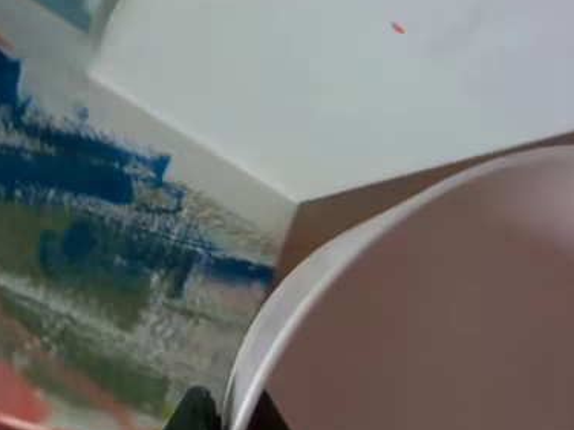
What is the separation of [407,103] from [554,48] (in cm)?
12.6

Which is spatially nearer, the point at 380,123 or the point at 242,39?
the point at 242,39

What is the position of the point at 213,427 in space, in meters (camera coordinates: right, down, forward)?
(-0.011, 0.033, 0.074)

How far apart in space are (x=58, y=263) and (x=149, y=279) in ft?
0.377

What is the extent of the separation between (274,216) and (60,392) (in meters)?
0.374

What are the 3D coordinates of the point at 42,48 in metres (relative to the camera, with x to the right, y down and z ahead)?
(-0.301, -0.206, 0.582)

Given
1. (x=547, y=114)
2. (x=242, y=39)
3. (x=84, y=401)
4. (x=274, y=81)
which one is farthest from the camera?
(x=84, y=401)

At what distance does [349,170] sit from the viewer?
0.624 meters

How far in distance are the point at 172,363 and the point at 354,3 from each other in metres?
0.467

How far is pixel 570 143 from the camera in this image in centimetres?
43.6

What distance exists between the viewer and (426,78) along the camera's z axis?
439 millimetres

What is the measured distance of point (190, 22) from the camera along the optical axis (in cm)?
47.2

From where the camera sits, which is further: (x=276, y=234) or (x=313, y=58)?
(x=276, y=234)

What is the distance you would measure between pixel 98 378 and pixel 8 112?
13.30 inches

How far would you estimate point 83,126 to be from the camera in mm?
598

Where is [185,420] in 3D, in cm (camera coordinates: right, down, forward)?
(-1.6, 3.2, 7.6)

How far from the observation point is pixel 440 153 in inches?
20.83

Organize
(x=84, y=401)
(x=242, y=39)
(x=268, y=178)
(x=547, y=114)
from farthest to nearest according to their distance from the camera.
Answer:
1. (x=268, y=178)
2. (x=84, y=401)
3. (x=242, y=39)
4. (x=547, y=114)

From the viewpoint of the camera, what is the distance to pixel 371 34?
414mm

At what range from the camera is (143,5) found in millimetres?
471

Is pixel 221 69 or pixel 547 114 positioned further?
pixel 221 69

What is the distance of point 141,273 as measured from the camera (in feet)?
2.024

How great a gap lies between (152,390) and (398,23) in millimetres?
494
